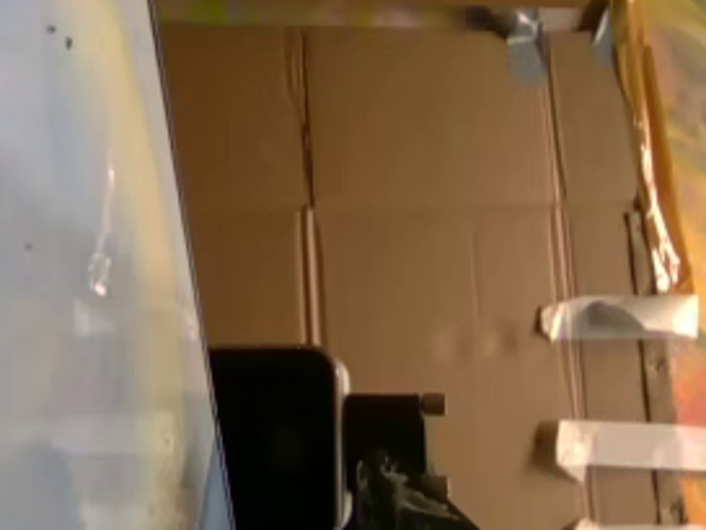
The estimated depth of the spot at 572,223 from the camera is 105.9 cm.
Measured from the camera, the spot at 200,55 is 92.9 cm away.
The actual distance between the spot at 526,306 and the spot at 363,192 is close to 23.6 cm.
The Euclidean distance from the spot at 665,177 to the spot at 572,223 measures 14.3 cm.
Measured from the camera, the spot at 541,226 is 104.6 cm away.
The distance between the lens and the spot at 526,306 is 103.3 cm.
The distance from the spot at 484,27 to the spot at 200,55 is 35.3 cm.
